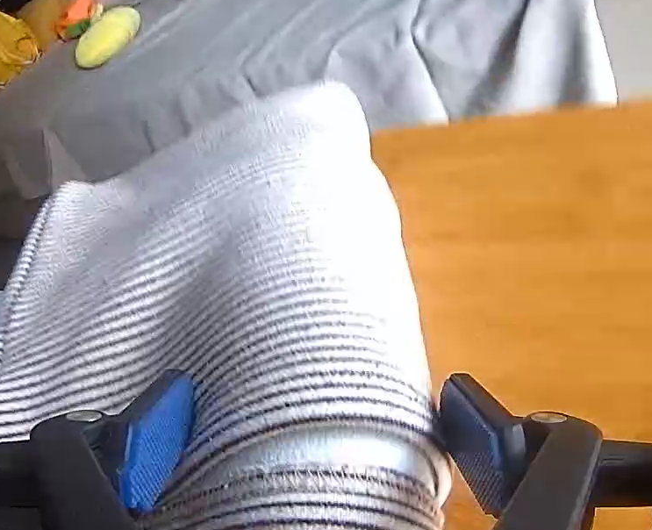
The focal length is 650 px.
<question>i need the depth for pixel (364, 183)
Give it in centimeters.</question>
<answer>Maybe 18.9 cm.</answer>
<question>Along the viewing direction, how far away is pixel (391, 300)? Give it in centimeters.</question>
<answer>Depth: 14.9 cm.</answer>
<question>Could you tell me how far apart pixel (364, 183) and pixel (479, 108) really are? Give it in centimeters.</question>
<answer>Estimated: 55.7 cm.</answer>
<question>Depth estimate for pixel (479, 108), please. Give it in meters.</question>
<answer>About 0.701 m.</answer>
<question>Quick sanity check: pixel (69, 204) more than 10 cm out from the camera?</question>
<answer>Yes</answer>
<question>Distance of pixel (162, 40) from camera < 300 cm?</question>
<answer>Yes</answer>
